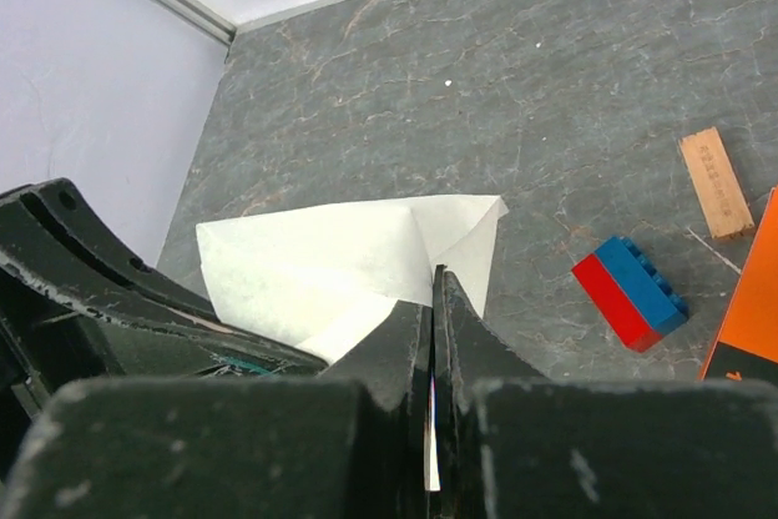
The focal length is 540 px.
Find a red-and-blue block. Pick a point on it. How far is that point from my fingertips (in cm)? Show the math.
Where the fingertips would meet: pixel (434, 282), depth ≈ 15.0 cm
Red-and-blue block: pixel (638, 303), depth ≈ 33.2 cm
Forward = object depth − fingertip depth = 33.2 − 15.0 = 18.2 cm
Right of the fingertips ≈ 12.4 cm
Down from the fingertips ≈ 3.4 cm
Straight-line distance = √(forward² + right² + down²) = √(18.2² + 12.4² + 3.4²) = 22.3 cm
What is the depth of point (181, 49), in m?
0.859
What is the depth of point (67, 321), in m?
0.170
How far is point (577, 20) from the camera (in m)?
0.467
